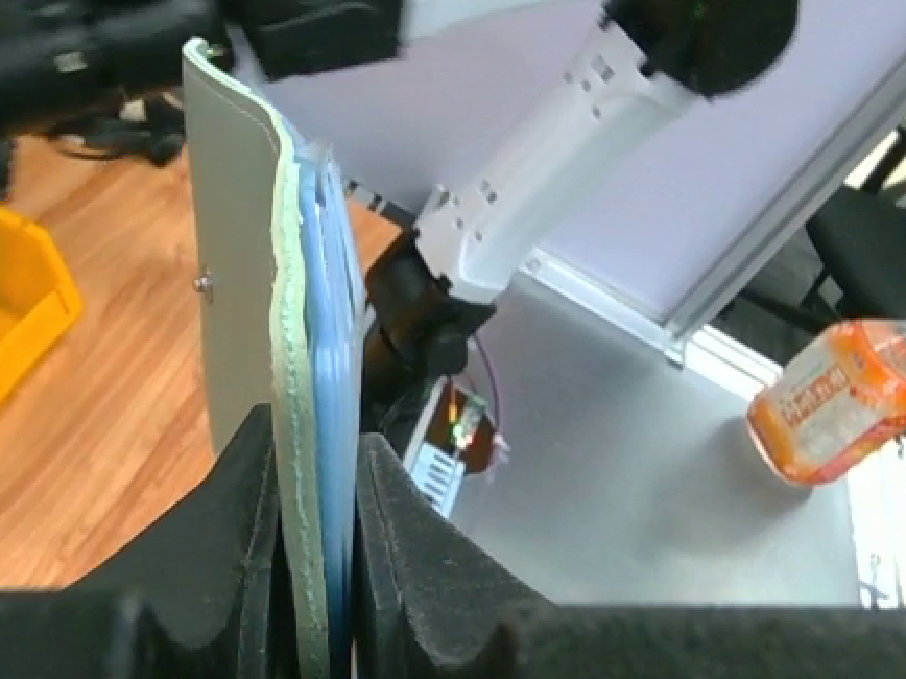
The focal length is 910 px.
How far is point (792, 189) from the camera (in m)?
0.820
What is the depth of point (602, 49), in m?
0.530
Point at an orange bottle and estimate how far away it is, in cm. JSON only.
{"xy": [846, 400], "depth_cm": 78.5}
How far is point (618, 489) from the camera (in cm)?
76.9
